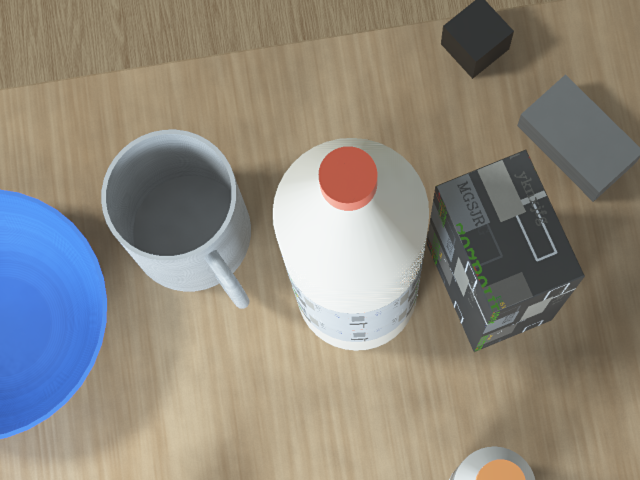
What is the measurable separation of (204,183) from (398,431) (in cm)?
23.2

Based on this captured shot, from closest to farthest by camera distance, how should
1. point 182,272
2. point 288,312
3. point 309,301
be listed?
point 309,301 < point 182,272 < point 288,312

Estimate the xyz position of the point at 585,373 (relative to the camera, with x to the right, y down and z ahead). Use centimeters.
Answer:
(19.0, 9.5, 96.4)

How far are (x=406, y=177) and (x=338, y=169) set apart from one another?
72 millimetres

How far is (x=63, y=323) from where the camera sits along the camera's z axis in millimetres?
982

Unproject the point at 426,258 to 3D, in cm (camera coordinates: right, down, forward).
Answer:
(7.8, 1.4, 98.8)

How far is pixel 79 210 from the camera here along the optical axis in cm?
100.7

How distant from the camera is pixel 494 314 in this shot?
0.819 m

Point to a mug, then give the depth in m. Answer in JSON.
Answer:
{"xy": [179, 212], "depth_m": 1.000}

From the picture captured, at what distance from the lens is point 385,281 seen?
74.9 centimetres

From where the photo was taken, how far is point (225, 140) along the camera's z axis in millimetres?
1015

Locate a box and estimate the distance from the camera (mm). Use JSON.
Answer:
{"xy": [501, 250], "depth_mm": 822}

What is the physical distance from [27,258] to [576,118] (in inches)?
16.29

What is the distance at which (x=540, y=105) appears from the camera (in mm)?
982

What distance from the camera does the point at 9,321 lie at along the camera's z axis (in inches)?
38.83

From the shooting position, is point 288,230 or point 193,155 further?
point 193,155

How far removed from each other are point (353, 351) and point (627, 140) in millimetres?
250

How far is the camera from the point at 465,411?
962mm

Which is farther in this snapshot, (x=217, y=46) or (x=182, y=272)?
(x=217, y=46)
